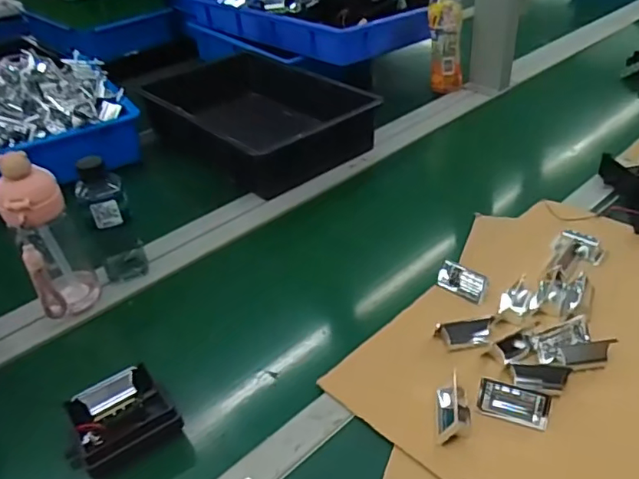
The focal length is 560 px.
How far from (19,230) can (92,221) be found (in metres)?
0.094

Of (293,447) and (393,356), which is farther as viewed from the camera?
(393,356)

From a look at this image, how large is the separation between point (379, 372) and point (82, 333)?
1.278 feet

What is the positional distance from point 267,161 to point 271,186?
51 millimetres

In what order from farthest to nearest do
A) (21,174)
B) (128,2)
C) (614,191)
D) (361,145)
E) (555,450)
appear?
1. (128,2)
2. (361,145)
3. (614,191)
4. (21,174)
5. (555,450)

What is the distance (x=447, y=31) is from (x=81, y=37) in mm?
1032

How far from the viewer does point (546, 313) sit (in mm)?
630

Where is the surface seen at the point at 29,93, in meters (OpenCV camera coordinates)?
(-0.521, -0.263, 1.044)

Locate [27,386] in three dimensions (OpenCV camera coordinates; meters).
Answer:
(-0.346, 0.175, 0.682)

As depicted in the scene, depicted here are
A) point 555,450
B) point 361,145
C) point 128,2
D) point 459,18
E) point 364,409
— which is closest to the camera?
point 555,450

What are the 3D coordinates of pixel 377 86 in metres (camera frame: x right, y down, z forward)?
(0.172, -0.448, 1.648)

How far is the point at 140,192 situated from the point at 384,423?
0.719 m

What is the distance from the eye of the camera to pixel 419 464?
0.507 m

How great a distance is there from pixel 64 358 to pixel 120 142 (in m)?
0.454

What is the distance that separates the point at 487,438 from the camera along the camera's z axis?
0.515m

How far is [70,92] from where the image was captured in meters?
1.084

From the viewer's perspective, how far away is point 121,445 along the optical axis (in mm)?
527

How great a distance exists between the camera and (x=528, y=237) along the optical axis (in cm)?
75.3

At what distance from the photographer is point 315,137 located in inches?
36.98

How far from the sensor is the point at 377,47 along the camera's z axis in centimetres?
121.0

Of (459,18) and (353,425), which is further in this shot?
(459,18)

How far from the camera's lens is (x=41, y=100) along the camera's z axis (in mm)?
1049
